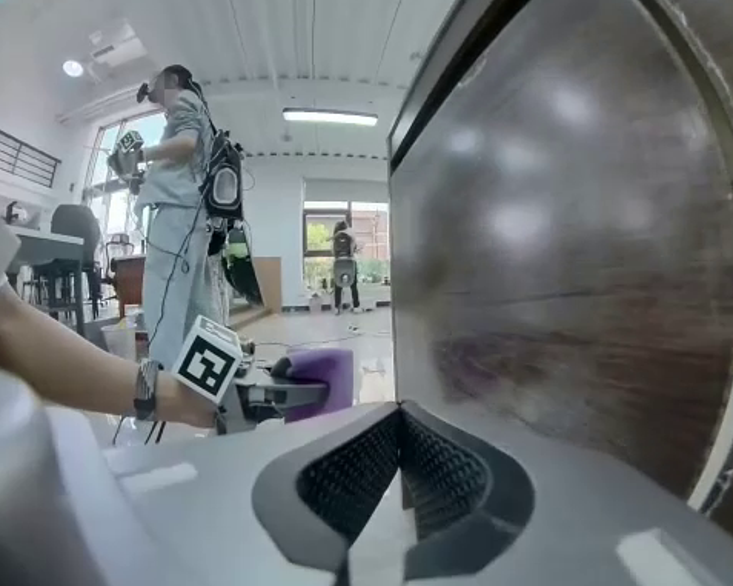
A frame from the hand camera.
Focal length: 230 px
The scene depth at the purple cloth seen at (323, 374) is 32 centimetres.
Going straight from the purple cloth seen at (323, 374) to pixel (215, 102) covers 388 centimetres.
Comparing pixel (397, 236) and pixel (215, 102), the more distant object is pixel (215, 102).
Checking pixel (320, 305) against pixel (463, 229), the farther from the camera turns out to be pixel (320, 305).
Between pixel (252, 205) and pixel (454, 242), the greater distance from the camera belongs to pixel (252, 205).
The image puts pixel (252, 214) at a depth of 414 centimetres.
